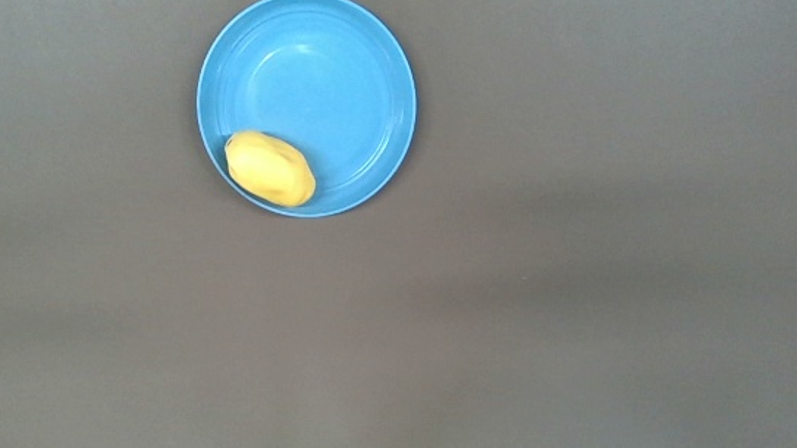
How wide is the potato from the gripper's point of view?

2.2 inches

Can you tell how far the potato is from the camera?

19.7 inches

length the potato please

3.4 inches

